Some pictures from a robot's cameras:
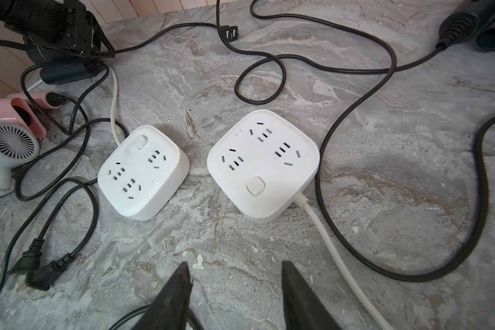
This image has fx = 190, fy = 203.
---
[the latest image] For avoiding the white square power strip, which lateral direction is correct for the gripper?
right
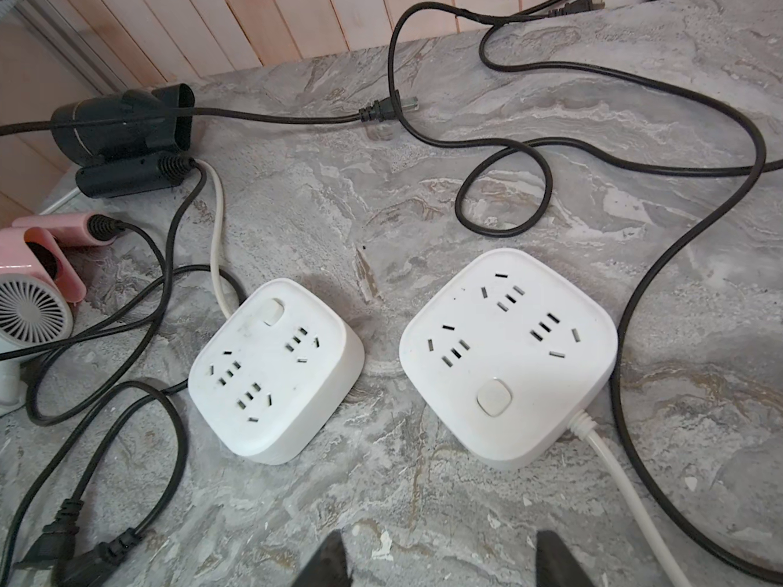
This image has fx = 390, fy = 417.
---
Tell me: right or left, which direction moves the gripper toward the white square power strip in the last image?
right
